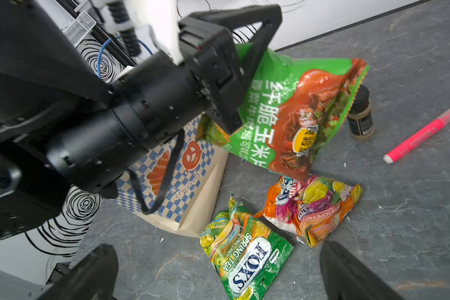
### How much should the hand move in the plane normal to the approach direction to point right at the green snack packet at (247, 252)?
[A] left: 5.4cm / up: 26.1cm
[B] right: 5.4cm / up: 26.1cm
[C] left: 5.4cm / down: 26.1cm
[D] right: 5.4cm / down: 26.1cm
[D] right: 5.4cm / down: 26.1cm

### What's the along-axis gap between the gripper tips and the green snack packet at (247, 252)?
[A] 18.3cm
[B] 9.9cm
[A] 18.3cm

